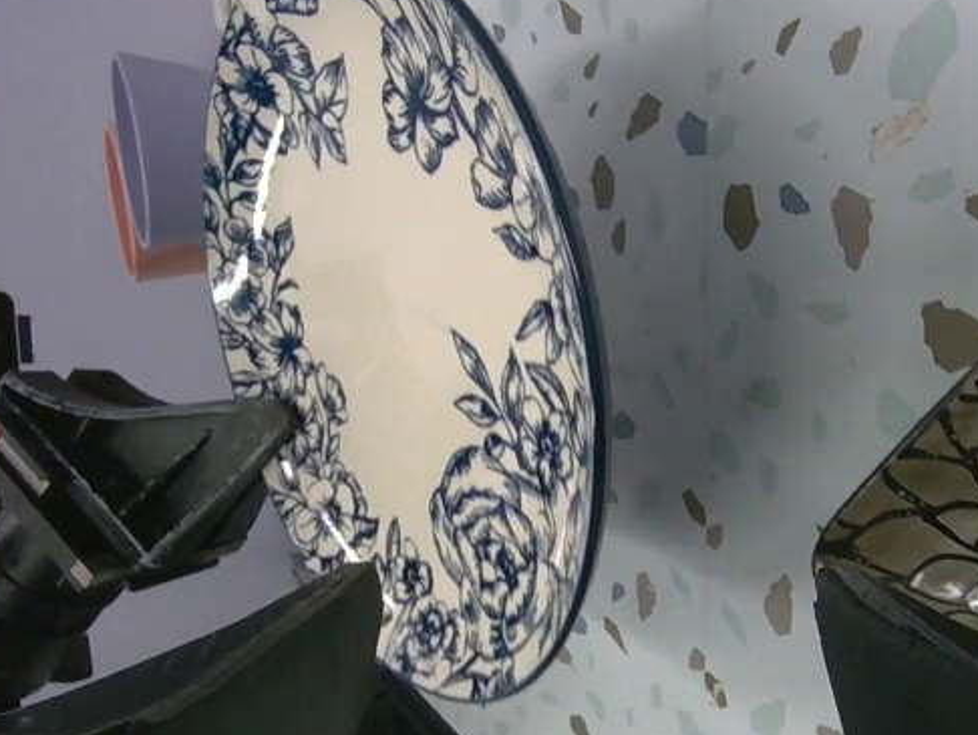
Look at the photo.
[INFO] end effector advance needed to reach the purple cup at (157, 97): 26 cm.
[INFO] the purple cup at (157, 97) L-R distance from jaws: 19 cm to the left.
